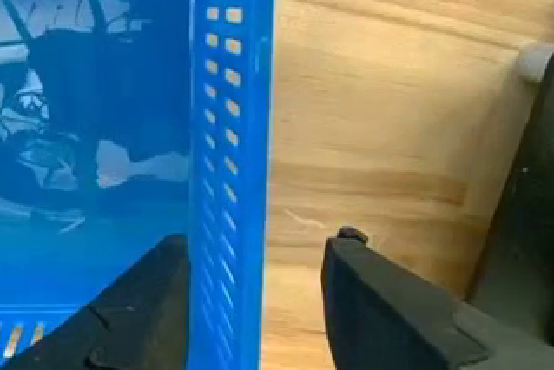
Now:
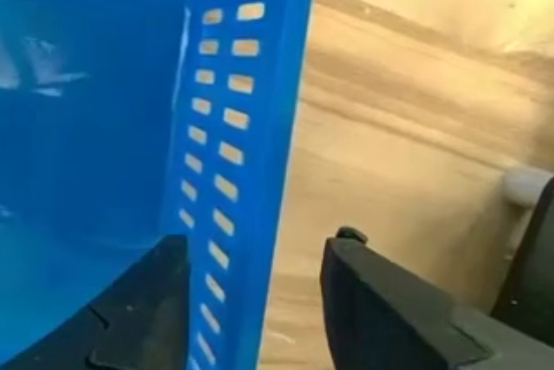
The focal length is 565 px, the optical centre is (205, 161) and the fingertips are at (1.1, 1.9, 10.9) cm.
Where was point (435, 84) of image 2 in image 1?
out of view
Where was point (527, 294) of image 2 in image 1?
[537, 163]
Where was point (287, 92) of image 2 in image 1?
[265, 9]
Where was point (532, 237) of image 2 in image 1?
[539, 107]
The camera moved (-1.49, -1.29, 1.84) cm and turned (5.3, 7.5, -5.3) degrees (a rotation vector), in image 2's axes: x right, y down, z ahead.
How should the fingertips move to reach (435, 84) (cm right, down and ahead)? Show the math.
In image 1: out of view, so can't triangulate
Depth ≈ 16.5 cm
Right of the camera = (x − centre x) × depth / focal length = (435 − 205) × 16.5 / 565 = 6.7 cm
Down from the camera = (y − centre y) × depth / focal length = (84 − 161) × 16.5 / 565 = -2.2 cm
Offset = (right, down, depth) − fingertips = (6.7, -2.2, 16.5) − (1.1, 1.9, 10.9) = (5.6, -4.1, 5.6) cm
Is that point where the fingertips would close? no
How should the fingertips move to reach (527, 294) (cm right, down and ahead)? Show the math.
In image 1: (537, 163)
Lens distortion: small
Corrected for the turn = (537, 163) rotated by (-5.3, -7.5, 5.3) degrees = (442, 239)
Disparity in x = 442 − 527 = -85 px
Pixels from centre = 442 − 205 = 237 px
Depth = (focal length × move right − pixels from centre × move ahead) / disparity = (565 × (-1.49) − 237 × 1.84) / (-85) = (-841.85 − 436.08) / (-85) = -1277.93 / (-85) = 15.0 cm
Right of the camera = (x − centre x) × depth / focal length = (527 − 205) × 15.0 / 565 = 8.5 cm
Down from the camera = (y − centre y) × depth / focal length = (294 − 161) × 15.0 / 565 = 3.5 cm
Offset = (right, down, depth) − fingertips = (8.5, 3.5, 15.0) − (1.1, 1.9, 10.9) = (7.4, 1.6, 4.1) cm
Is that point where the fingertips would close? no
